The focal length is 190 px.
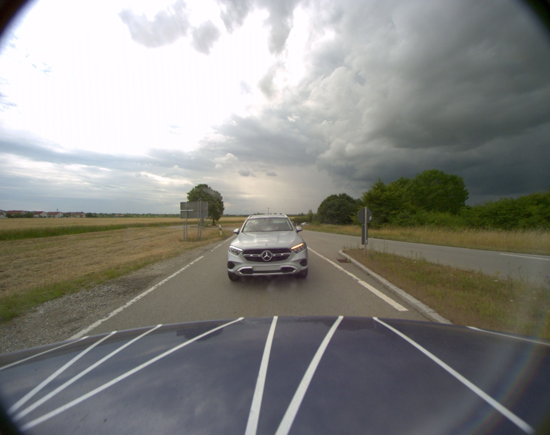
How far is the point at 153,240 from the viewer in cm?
1542

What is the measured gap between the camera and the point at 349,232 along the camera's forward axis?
20135 mm

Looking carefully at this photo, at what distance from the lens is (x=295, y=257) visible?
14.7ft

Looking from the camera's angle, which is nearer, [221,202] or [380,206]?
[380,206]

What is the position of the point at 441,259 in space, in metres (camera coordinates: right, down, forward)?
(6.38, 1.52, 7.46)

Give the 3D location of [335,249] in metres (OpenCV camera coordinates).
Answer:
(2.93, 1.49, 9.55)

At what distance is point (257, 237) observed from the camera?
17.1 feet

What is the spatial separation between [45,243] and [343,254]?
1969 centimetres

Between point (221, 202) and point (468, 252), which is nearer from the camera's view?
point (468, 252)

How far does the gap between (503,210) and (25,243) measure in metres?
37.7

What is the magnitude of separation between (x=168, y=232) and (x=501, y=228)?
107 ft

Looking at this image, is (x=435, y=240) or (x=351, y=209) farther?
(x=351, y=209)

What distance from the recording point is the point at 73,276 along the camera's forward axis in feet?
20.1

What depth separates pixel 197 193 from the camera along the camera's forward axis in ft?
119

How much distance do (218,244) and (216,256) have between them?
158 inches

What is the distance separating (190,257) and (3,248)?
1323 centimetres

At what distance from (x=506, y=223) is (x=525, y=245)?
33.2ft

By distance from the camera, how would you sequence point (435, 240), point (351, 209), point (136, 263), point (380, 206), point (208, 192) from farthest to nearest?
point (351, 209) > point (208, 192) > point (380, 206) > point (435, 240) > point (136, 263)

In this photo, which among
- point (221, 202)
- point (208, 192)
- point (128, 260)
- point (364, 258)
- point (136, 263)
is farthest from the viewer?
point (221, 202)

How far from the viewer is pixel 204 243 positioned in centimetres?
1294

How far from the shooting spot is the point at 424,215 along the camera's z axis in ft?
69.3

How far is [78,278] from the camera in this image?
5.87 metres

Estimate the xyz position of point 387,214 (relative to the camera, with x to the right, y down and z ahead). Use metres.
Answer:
(13.87, -0.65, 24.09)
